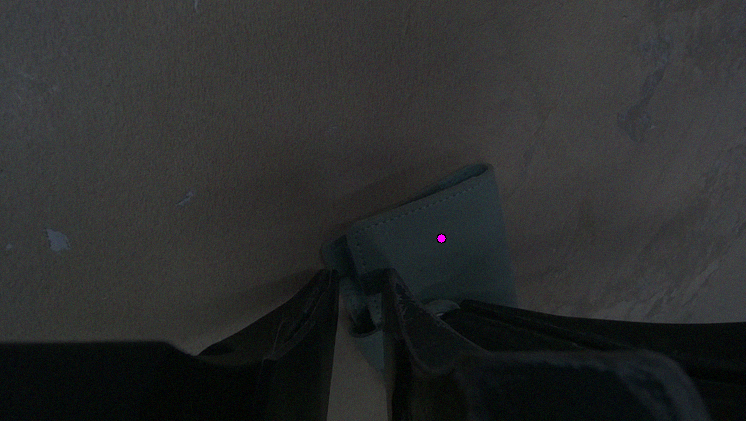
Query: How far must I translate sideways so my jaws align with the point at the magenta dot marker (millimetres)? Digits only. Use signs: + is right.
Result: 33
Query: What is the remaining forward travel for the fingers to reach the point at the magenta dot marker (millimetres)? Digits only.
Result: 16
